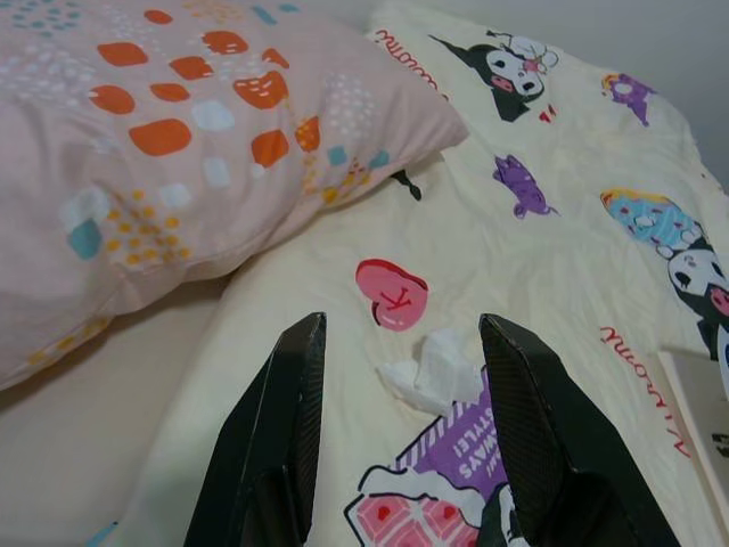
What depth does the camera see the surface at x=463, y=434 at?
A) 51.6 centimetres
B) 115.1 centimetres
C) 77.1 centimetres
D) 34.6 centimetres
D
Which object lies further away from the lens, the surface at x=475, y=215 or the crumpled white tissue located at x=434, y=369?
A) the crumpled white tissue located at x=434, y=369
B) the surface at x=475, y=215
B
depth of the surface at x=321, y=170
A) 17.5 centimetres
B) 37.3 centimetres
B
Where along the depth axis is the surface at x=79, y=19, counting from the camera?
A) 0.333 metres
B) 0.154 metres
A
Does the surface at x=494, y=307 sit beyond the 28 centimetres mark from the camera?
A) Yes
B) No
A
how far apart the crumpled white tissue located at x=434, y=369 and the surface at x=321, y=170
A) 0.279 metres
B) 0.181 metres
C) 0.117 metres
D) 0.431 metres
B
